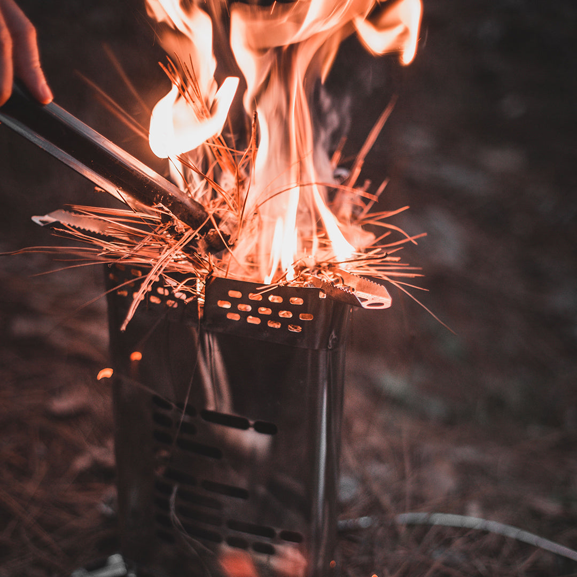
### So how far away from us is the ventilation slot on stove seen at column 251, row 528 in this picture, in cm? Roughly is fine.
Approx. 29 cm.

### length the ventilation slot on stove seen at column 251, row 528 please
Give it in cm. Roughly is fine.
Approx. 3 cm.

